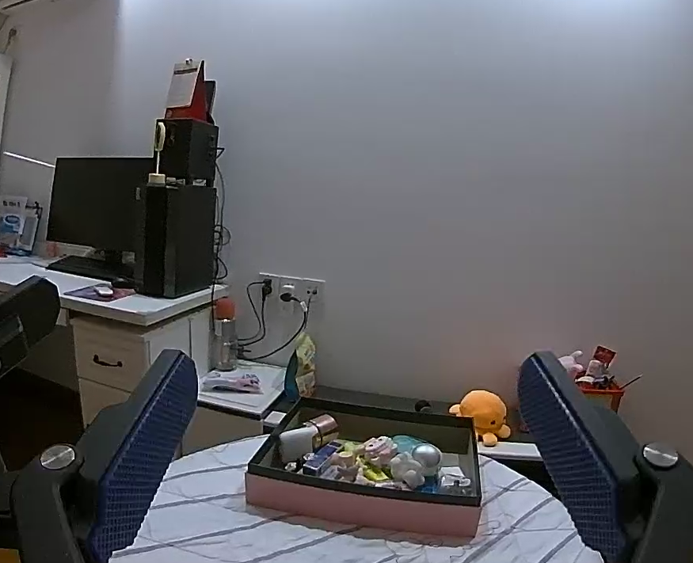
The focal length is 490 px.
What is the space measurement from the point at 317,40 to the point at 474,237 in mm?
910

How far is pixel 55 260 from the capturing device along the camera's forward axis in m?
1.81

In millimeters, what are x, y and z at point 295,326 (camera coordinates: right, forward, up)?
(-183, 1764, -165)

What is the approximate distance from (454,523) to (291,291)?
4.292 feet

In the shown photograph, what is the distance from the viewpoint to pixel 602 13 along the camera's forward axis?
140.4 cm

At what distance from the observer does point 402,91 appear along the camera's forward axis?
1594mm

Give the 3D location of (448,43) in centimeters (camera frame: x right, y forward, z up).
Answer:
(35.9, 153.9, 82.8)

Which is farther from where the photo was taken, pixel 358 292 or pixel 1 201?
pixel 1 201

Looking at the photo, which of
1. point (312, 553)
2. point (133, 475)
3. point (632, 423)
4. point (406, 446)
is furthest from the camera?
point (632, 423)

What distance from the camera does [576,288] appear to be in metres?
1.56

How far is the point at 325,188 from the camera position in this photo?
66.68 inches

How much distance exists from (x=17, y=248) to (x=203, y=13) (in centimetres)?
141.3

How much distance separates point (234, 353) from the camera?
1732 millimetres

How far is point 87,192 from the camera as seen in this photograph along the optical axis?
5.646ft

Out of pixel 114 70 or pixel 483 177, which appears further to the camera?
pixel 114 70

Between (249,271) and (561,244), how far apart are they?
3.693 feet

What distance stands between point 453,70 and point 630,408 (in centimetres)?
140.1

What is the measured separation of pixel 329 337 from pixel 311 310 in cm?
11.7

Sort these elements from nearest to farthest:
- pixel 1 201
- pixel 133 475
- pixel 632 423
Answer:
pixel 133 475, pixel 632 423, pixel 1 201

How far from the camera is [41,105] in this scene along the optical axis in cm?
195.3

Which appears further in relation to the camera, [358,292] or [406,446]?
[358,292]

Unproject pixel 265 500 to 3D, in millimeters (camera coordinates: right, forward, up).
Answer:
(-98, 550, -270)

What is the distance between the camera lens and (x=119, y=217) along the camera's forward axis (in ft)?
5.54
